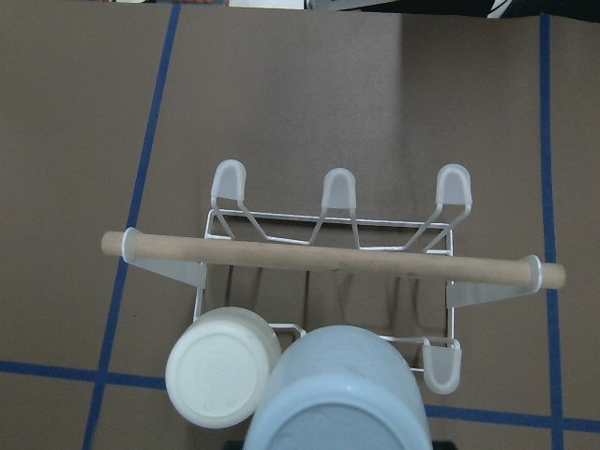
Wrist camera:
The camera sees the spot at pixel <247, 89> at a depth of 0.46m.
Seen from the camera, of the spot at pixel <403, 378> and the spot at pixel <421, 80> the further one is the spot at pixel <421, 80>.
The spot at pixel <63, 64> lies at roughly 0.48m from the camera.
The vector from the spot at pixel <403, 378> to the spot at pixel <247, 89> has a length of 0.37m.
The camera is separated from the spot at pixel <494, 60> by 0.45m.
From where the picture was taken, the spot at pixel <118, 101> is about 0.46m away.
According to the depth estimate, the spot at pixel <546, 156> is 0.42m from the camera.
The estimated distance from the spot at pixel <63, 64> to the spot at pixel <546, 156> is 0.52m.
